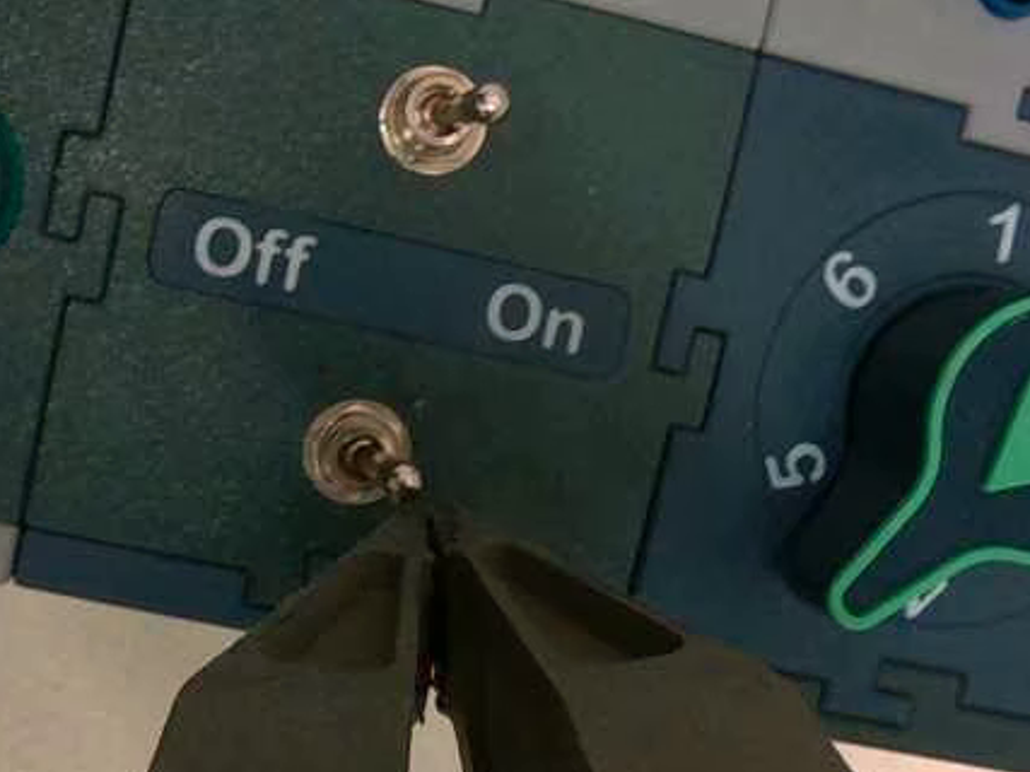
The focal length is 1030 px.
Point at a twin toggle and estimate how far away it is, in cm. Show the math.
Pixel: (432, 117)
Edge pixels: (420, 175), (457, 70)
Span in the image = sqrt((457 - 420)^2 + (175 - 70)^2) = 111 px
Physical span: about 1.7 cm
Depth = focal length * physical span / span in the image = 1030 * 1.7 / 111 = 15.8 cm
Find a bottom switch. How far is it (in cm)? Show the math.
Pixel: (358, 454)
Edge pixels: (305, 463), (411, 440)
Span in the image = sqrt((411 - 305)^2 + (463 - 440)^2) = 108 px
Physical span: about 1.7 cm
Depth = focal length * physical span / span in the image = 1030 * 1.7 / 108 = 16.2 cm
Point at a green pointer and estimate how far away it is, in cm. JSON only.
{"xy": [1019, 461], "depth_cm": 15.2}
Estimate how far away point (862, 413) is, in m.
0.167
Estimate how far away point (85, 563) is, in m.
0.164
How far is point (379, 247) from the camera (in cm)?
16.3
